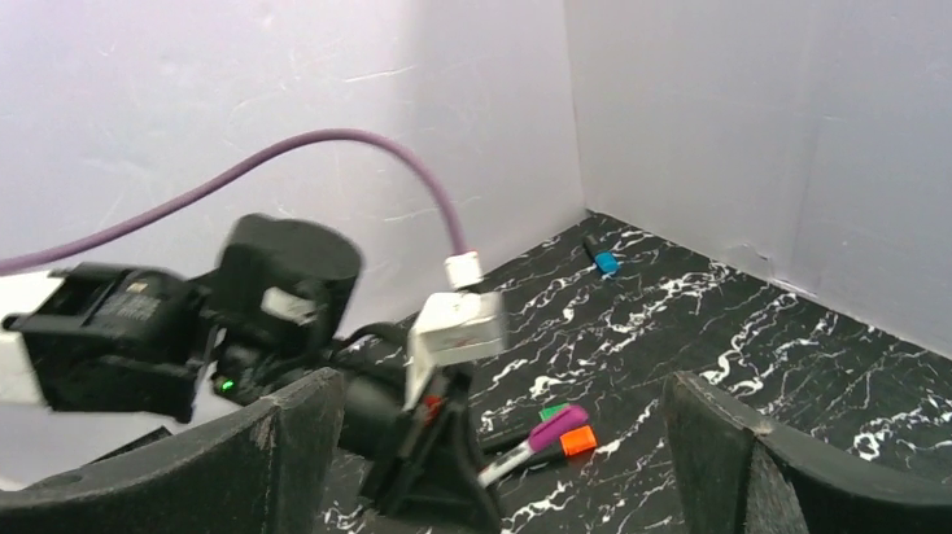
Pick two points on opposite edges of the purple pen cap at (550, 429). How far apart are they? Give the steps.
True span ≈ 7.1 cm
Edge pixels: (528, 443), (583, 410)
Span in the image = √((583 − 528)² + (443 − 410)²) = 64 px
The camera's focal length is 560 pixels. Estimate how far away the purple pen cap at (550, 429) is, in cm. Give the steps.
Depth = focal length × true span ÷ span in the image = 560 × 7.1 ÷ 64 = 62.1 cm
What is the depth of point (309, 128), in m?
0.677
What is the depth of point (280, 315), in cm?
29.3
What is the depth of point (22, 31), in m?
0.493
